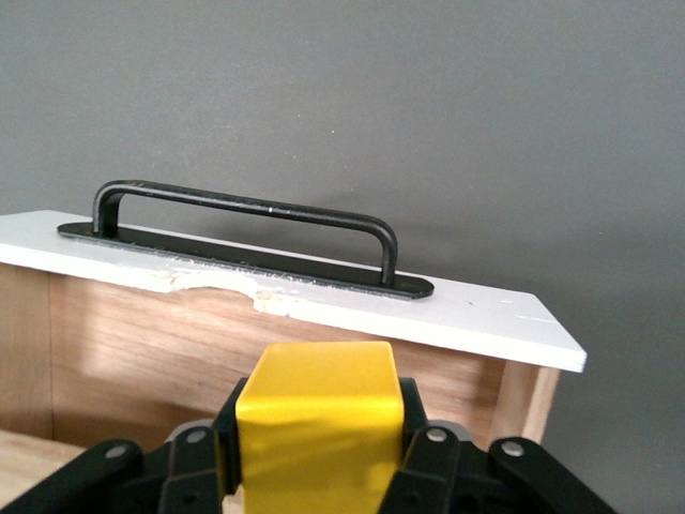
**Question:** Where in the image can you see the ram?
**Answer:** I can't see the ram here.

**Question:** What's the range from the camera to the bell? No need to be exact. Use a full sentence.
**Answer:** There isn't a bell in this view.

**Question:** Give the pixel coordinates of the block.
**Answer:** column 316, row 429

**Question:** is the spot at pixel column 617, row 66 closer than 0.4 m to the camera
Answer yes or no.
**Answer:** yes

